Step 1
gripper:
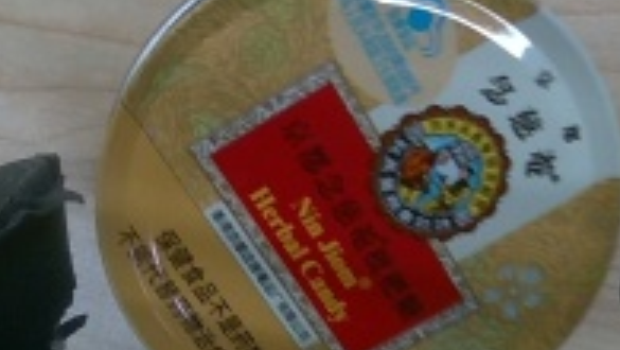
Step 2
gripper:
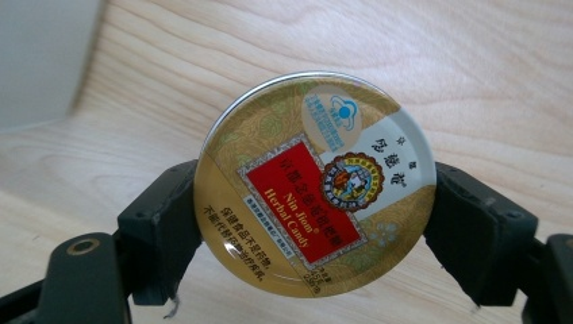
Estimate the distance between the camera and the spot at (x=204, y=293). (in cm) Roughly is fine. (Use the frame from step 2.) about 18 centimeters
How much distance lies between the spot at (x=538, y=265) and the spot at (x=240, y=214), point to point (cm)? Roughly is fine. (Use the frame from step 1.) about 4 centimeters
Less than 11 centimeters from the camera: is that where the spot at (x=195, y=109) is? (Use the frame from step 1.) yes
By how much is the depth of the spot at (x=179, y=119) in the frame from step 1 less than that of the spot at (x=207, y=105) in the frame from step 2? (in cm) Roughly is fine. 7 centimeters
